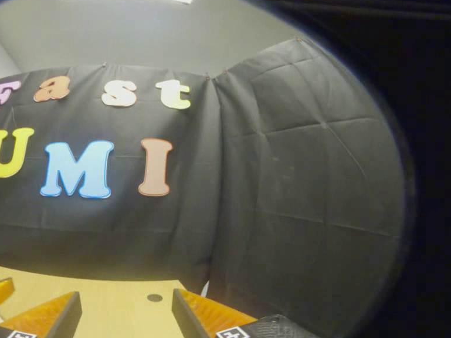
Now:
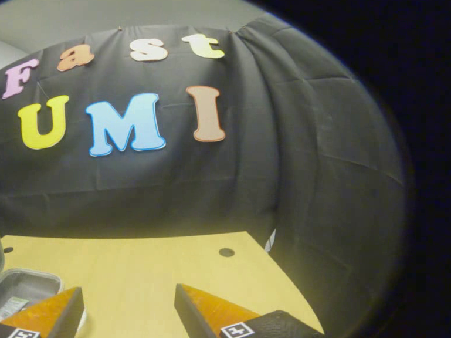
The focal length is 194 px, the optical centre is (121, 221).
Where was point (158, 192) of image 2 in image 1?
[95, 238]
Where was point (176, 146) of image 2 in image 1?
[121, 197]
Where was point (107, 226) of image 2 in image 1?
[44, 263]
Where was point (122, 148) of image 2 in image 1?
[70, 192]
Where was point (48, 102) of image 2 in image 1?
[14, 131]
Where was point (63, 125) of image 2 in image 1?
[21, 158]
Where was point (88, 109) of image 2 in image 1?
[48, 147]
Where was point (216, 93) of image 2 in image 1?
[169, 147]
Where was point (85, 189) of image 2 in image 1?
[29, 225]
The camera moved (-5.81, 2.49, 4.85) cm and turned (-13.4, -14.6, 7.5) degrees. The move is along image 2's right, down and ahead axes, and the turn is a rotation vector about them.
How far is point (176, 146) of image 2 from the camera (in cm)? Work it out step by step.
Match in image 1: (121, 197)
Lens distortion: too large to triangulate
Depth by eye ≈ 75.1 cm
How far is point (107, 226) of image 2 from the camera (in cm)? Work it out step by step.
Match in image 1: (44, 263)
Lens distortion: too large to triangulate
Depth by eye ≈ 94.9 cm
